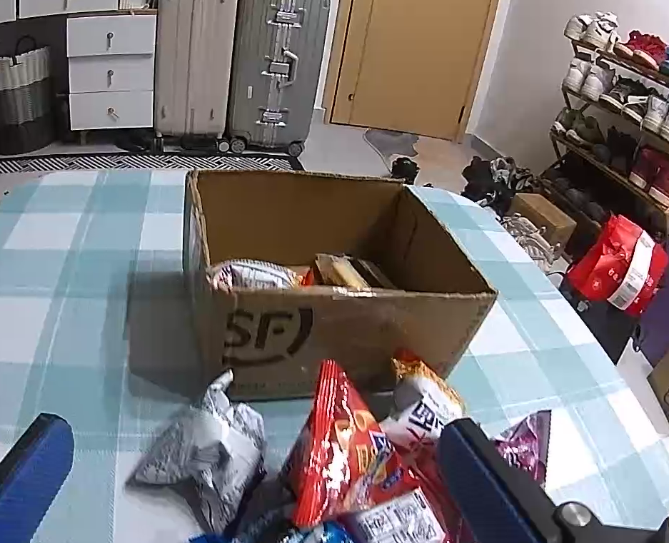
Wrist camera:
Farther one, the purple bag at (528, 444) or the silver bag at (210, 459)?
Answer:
the purple bag
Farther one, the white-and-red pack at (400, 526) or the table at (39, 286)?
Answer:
the table
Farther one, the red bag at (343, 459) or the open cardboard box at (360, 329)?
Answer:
the open cardboard box
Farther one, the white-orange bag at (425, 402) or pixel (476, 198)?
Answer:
pixel (476, 198)
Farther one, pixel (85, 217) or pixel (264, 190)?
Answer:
pixel (85, 217)
